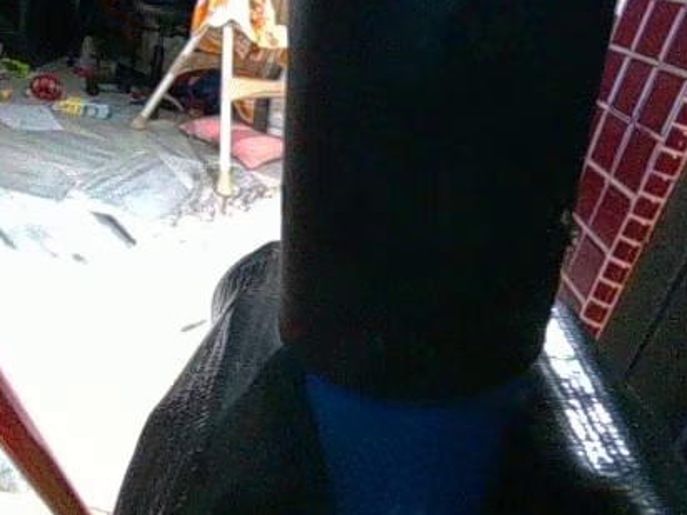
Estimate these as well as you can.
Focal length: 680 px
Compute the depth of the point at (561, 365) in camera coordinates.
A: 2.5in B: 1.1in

A

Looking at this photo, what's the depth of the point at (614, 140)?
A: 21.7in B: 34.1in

A

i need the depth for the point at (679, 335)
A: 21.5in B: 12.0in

A

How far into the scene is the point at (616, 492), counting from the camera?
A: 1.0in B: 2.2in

B

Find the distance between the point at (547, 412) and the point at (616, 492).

0.3in

